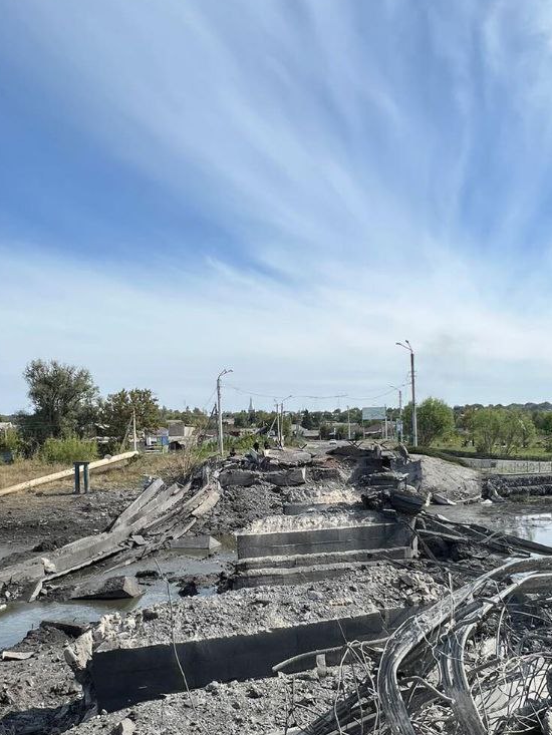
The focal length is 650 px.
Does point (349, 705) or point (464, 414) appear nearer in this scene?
point (349, 705)

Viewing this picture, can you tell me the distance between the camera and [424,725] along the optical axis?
2848 millimetres

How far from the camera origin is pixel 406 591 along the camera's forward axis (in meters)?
7.97

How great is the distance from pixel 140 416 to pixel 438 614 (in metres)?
50.1

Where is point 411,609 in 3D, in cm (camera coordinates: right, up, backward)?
(157, -280, -717)

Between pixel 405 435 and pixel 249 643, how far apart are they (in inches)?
2847

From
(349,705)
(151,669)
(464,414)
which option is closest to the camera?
(349,705)

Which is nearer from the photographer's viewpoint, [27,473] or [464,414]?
[27,473]

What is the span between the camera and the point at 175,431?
203ft

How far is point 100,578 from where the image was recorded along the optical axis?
15.5 metres

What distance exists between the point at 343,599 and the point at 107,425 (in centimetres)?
4636

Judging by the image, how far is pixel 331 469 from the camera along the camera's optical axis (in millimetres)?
30605

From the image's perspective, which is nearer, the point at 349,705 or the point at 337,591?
the point at 349,705

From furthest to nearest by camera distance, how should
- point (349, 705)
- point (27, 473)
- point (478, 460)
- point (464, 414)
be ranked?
point (464, 414), point (478, 460), point (27, 473), point (349, 705)

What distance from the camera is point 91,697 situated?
6.34m

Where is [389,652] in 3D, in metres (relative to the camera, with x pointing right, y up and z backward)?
(0.50, -1.25, -2.70)

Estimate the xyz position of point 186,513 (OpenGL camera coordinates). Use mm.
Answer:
(-3288, -5450, -23208)

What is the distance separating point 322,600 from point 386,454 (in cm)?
2759

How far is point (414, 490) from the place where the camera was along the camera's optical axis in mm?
24334

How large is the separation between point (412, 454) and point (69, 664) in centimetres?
3506

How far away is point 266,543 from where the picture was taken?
1580cm

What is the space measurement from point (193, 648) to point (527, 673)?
13.4 feet

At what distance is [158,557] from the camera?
18.7 m
